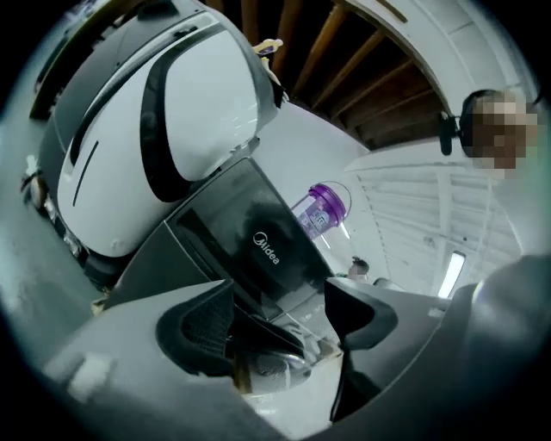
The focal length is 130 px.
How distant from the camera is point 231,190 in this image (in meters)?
0.14

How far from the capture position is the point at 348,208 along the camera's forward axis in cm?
345.4

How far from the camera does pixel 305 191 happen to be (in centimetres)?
168.1

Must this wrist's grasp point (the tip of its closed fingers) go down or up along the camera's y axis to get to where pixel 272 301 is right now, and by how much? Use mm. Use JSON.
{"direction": "down", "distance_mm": 63}

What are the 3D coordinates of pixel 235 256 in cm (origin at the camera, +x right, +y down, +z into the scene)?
(-5.0, 4.8, 14.9)

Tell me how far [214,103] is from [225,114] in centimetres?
4.0

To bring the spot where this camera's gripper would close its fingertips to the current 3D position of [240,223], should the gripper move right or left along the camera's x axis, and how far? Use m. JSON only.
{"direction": "left", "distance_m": 0.050}

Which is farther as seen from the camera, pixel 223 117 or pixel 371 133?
pixel 371 133

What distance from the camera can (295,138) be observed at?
1.44 m

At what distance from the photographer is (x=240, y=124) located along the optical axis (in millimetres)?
317

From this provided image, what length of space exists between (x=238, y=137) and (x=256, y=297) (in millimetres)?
436

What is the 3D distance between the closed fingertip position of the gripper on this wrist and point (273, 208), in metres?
0.07

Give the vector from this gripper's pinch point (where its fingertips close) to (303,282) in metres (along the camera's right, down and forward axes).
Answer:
(0.028, 0.037, 0.055)

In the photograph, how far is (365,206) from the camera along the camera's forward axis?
268.7 centimetres

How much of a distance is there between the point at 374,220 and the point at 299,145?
2.55 m

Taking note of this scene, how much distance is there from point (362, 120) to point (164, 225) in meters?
1.88

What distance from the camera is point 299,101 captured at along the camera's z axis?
126.5 centimetres

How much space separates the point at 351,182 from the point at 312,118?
5.979 ft

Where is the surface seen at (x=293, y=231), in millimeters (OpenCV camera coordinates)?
(19, 17, 155)

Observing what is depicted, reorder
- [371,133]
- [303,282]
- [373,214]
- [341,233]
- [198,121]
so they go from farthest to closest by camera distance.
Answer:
1. [341,233]
2. [373,214]
3. [371,133]
4. [198,121]
5. [303,282]

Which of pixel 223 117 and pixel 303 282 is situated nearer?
pixel 303 282

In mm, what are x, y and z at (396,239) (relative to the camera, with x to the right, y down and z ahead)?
(2599, 487, 2228)

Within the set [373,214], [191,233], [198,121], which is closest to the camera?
[191,233]

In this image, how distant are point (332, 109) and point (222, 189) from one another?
177.3 cm

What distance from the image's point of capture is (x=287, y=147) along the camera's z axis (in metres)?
1.46

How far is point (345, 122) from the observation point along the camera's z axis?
1.36 metres

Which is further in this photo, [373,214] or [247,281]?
[373,214]
